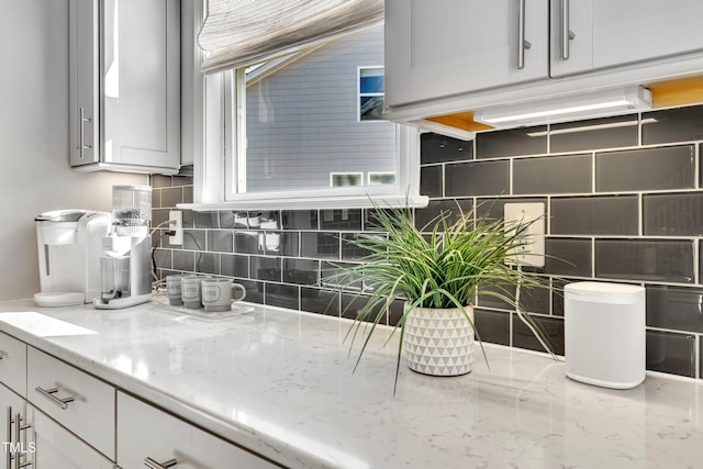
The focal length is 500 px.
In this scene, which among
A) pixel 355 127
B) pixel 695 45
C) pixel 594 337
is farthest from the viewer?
pixel 355 127

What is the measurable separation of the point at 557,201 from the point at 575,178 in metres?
0.06

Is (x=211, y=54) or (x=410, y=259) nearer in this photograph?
(x=410, y=259)

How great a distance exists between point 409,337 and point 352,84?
946 millimetres

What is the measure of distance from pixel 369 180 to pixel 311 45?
0.46 m

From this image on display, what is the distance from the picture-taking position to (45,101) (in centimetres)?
215

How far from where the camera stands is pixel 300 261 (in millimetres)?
1721

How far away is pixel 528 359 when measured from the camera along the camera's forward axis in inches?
45.1

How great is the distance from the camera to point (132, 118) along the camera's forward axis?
80.9 inches

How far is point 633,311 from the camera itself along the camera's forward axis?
0.92 metres

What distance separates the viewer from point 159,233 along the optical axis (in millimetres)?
2295

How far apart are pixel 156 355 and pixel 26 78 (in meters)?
1.59

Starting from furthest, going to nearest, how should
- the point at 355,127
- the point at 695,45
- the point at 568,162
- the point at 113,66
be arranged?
the point at 113,66
the point at 355,127
the point at 568,162
the point at 695,45

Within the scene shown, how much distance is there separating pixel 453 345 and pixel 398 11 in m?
0.70

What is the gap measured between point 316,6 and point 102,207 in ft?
4.69

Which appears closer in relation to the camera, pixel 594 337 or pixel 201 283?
pixel 594 337

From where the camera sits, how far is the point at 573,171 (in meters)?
1.12

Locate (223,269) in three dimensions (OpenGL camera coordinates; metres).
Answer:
(-0.51, -0.14, -2.00)

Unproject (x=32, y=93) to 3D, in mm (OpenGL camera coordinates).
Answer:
(-1345, 593, -2115)

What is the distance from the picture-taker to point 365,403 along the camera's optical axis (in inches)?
34.2

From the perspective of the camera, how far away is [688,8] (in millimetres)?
710

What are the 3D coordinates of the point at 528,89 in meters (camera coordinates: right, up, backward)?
(0.31, 0.25, -0.87)

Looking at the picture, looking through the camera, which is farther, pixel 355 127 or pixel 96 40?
pixel 96 40
